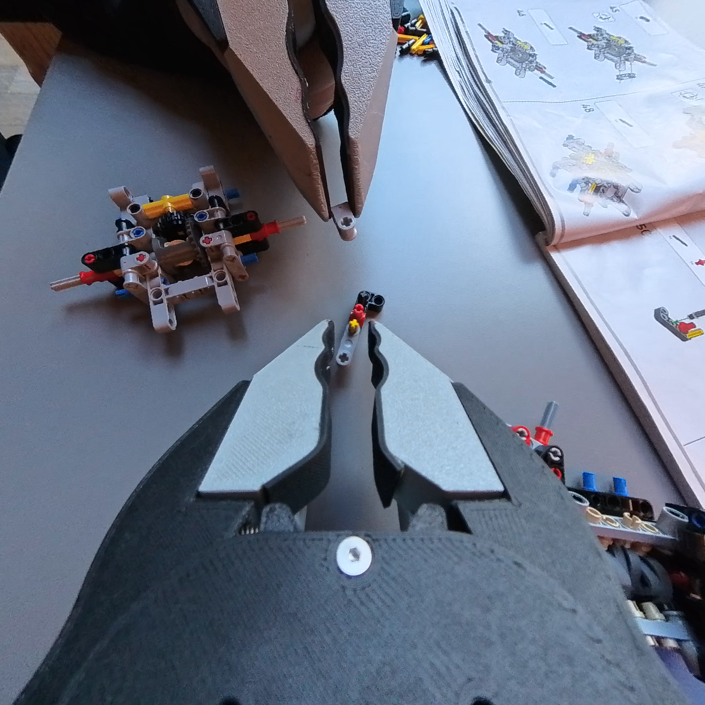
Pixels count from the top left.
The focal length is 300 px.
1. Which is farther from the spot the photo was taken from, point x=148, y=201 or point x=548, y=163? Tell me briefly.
Depth comparison of point x=148, y=201 and point x=548, y=163: the farther is point x=548, y=163.
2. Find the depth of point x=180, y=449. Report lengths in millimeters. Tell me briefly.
From the lens, point x=180, y=449 is about 72 mm away.
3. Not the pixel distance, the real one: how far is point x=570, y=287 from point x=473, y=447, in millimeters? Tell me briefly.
distance from point x=570, y=287 to point x=473, y=447 is roughly 159 mm
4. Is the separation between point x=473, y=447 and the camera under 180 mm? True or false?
True
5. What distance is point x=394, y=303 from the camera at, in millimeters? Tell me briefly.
From where the picture was taken, point x=394, y=303 is about 173 mm away.
